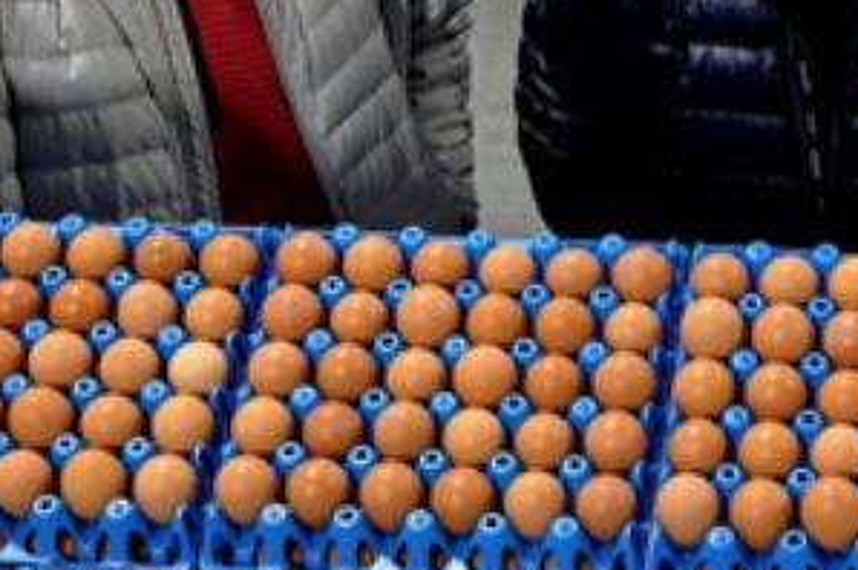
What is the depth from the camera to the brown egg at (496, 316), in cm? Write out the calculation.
Opposite edges: (465, 320), (527, 320)
Actual size across the view ≈ 8.6 cm
Size in pixels = 527 - 465 = 62 px
Focal length ≈ 2360 px
Distance = focal length × actual size / size in pixels = 2360 × 8.6 / 62 = 327.4 cm
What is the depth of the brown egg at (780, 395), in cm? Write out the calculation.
Opposite edges: (744, 391), (807, 391)
Actual size across the view ≈ 8.4 cm
Size in pixels = 807 - 744 = 63 px
Distance = focal length × actual size / size in pixels = 2360 × 8.4 / 63 = 314.7 cm
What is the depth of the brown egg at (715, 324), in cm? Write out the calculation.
Opposite edges: (678, 328), (745, 328)
Actual size across the view ≈ 9.1 cm
Size in pixels = 745 - 678 = 67 px
Distance = focal length × actual size / size in pixels = 2360 × 9.1 / 67 = 320.5 cm
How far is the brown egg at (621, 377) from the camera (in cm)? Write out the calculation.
Opposite edges: (592, 381), (657, 381)
Actual size across the view ≈ 8.8 cm
Size in pixels = 657 - 592 = 65 px
Distance = focal length × actual size / size in pixels = 2360 × 8.8 / 65 = 319.5 cm
